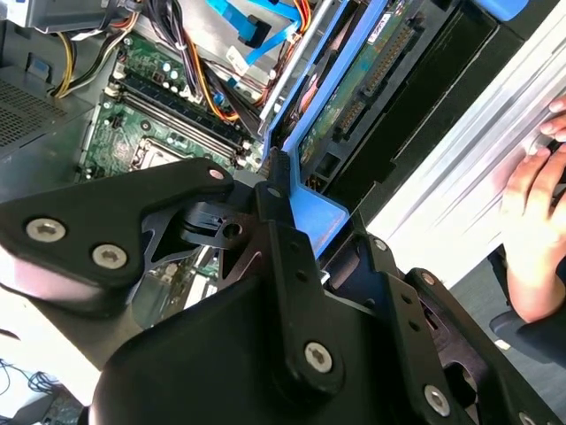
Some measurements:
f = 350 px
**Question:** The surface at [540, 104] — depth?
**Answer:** 0.378 m

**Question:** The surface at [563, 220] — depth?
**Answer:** 0.366 m

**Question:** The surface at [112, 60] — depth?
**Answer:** 0.353 m

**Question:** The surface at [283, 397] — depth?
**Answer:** 0.063 m

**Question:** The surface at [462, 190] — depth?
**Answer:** 0.433 m

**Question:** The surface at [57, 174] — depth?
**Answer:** 0.377 m

